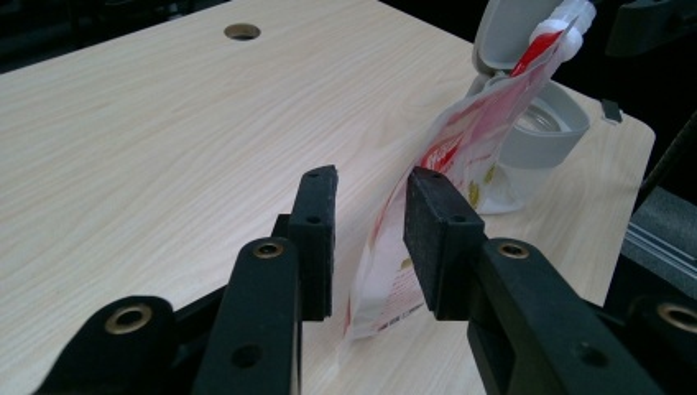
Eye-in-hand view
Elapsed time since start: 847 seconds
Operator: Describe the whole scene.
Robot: A black two-fingered gripper reaches over a light wood-grain table with a round hole near its far edge. Just beyond the fingers is a red and white plastic pouch with a white cap, and behind it is a grey container with its lid open. The area around the table is dark.
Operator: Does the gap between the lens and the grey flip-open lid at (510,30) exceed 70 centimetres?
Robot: no
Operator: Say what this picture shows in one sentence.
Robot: A black robotic gripper is close to a red and white capped pouch on a pale wooden table, with an open grey container behind it.
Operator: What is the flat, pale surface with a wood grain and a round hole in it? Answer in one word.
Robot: Table
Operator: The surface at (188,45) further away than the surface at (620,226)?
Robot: yes
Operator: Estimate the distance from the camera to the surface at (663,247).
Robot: roughly 112.3 centimetres
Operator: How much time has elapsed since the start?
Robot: 847 seconds
